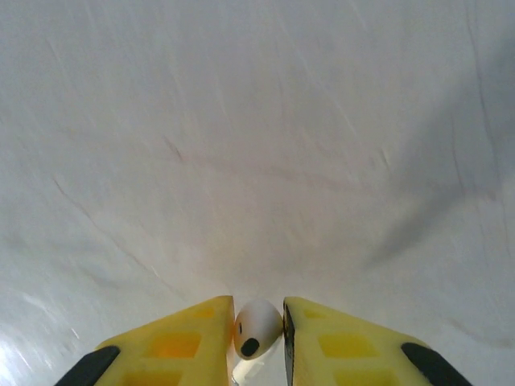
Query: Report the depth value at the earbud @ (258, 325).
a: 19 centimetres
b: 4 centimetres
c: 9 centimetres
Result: c
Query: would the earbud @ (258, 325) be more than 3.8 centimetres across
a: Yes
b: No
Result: b
